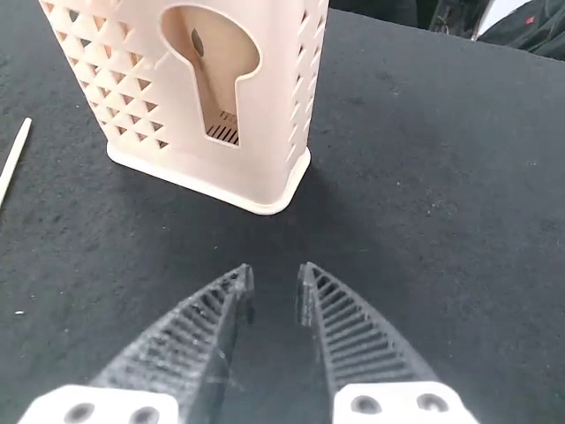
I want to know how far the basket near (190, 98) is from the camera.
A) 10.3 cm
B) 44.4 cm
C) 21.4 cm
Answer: C) 21.4 cm
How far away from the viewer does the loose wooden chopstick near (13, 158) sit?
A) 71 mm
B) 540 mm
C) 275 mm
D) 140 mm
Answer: C) 275 mm
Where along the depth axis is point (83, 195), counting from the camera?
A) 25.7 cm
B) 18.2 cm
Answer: A) 25.7 cm
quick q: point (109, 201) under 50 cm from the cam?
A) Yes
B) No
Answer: A) Yes
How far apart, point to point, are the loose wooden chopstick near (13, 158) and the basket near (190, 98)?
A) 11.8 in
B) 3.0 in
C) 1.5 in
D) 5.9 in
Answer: D) 5.9 in
